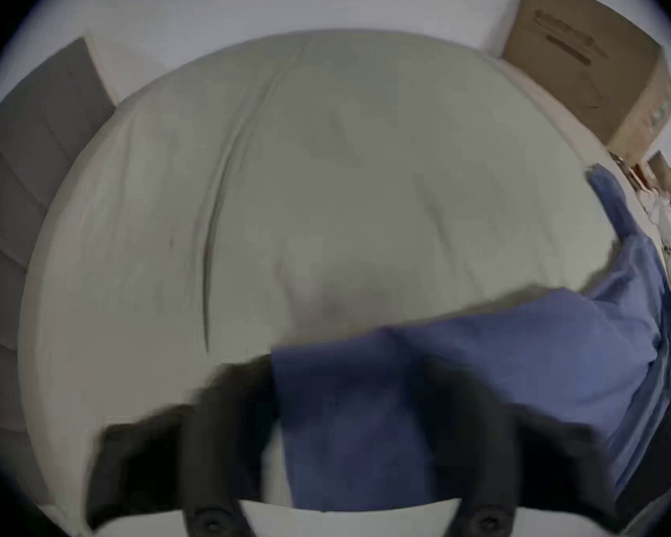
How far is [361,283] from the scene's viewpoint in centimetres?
11.5

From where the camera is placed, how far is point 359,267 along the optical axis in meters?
0.118

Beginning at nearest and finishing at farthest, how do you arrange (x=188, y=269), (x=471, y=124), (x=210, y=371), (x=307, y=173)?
1. (x=210, y=371)
2. (x=188, y=269)
3. (x=307, y=173)
4. (x=471, y=124)

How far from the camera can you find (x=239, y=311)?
111mm

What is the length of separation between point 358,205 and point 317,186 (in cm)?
3.0

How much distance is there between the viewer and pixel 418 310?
0.109 metres

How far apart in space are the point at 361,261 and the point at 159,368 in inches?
5.28

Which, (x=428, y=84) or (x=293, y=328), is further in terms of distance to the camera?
(x=428, y=84)

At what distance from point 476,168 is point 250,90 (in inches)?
10.77

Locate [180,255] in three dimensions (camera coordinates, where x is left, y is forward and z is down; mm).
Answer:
(101, 125, -8)

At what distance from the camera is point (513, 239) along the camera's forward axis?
0.123 m

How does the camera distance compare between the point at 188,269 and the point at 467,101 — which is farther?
the point at 467,101

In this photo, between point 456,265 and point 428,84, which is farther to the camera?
point 428,84

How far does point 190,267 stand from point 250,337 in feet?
0.196

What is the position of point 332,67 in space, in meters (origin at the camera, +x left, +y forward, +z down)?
(0.009, 0.238, -0.286)

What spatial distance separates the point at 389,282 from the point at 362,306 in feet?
0.063

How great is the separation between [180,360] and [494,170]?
0.263 m

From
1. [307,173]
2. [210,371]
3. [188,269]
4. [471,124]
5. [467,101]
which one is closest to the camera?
[210,371]

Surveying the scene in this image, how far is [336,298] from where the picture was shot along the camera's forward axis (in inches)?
4.43

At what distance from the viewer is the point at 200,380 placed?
9.7 centimetres

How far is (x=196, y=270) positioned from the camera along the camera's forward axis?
12.0 centimetres

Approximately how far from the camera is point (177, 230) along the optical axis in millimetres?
132

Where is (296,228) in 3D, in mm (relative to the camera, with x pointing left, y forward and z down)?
(23, 129, -23)
